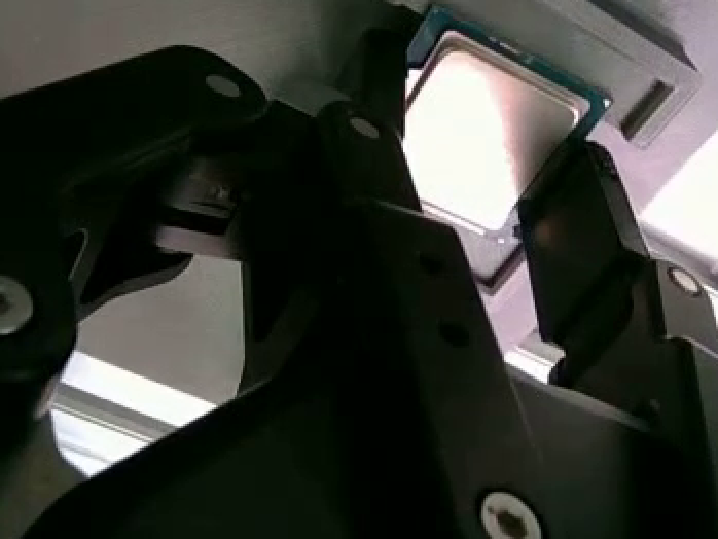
[request] Give me the direct distance from the spot at column 494, row 241 to the cpu at pixel column 488, row 122.
Options: 25 centimeters | 6 centimeters | 3 centimeters | 12 centimeters
[reply] 3 centimeters
[request] What depth would a depth sensor at the camera report for the spot at column 130, row 377?
Options: 10 centimeters | 94 centimeters | 22 centimeters | 45 centimeters
[reply] 22 centimeters
[request] Which of the spot at column 95, row 344 or the spot at column 112, row 9 is the shorter distance from the camera?
Options: the spot at column 95, row 344 | the spot at column 112, row 9
[reply] the spot at column 112, row 9
